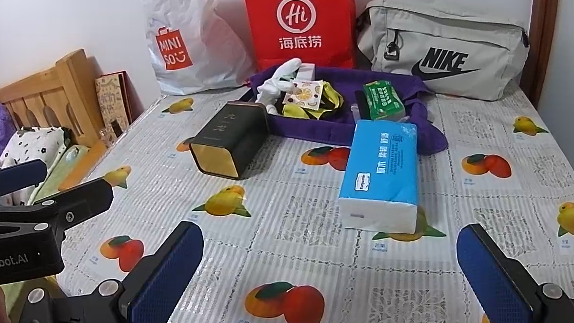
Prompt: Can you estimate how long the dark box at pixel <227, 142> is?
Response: roughly 0.143 m

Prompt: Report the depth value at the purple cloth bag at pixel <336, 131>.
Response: roughly 0.474 m

